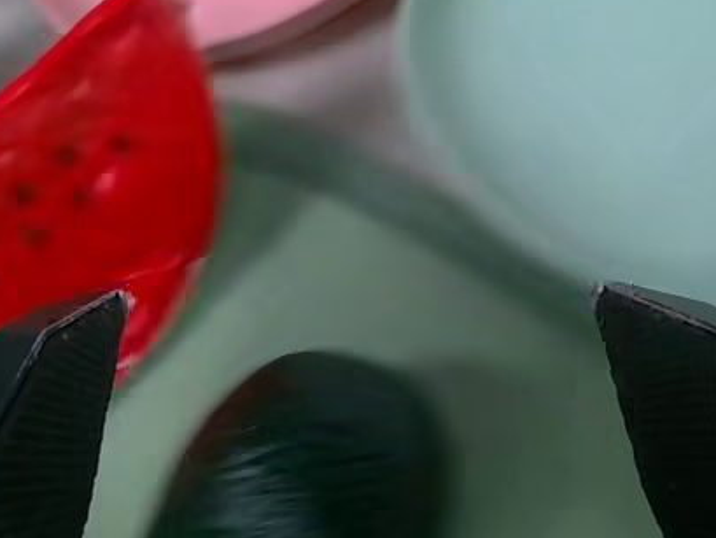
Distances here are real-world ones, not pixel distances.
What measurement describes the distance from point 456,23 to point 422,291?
0.094m

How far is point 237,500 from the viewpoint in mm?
136

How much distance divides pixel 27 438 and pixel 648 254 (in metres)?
0.159

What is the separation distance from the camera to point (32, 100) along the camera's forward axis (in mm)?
166

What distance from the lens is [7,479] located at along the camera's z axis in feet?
0.199

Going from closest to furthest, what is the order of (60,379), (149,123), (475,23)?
(60,379), (149,123), (475,23)

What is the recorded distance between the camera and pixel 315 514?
0.134 meters

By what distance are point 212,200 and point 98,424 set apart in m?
0.121

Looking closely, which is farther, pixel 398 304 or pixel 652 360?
pixel 398 304

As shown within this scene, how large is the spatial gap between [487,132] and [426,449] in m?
0.105

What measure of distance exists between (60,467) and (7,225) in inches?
4.72

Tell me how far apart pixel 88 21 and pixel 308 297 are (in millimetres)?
96

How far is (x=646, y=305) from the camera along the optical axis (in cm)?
9.2

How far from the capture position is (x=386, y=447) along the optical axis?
14.0 centimetres

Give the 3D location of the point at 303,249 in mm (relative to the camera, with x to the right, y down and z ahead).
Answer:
(-17, -6, 212)

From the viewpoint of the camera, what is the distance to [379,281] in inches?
7.86

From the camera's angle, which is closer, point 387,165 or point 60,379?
point 60,379

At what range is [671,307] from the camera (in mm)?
88

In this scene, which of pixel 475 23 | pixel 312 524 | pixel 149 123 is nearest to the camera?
pixel 312 524

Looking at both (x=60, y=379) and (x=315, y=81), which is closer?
(x=60, y=379)

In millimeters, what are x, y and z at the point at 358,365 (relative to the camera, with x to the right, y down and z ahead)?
(0, 21, 151)

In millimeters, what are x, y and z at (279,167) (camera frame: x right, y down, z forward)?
(-26, -33, 226)

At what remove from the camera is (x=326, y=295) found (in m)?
0.203
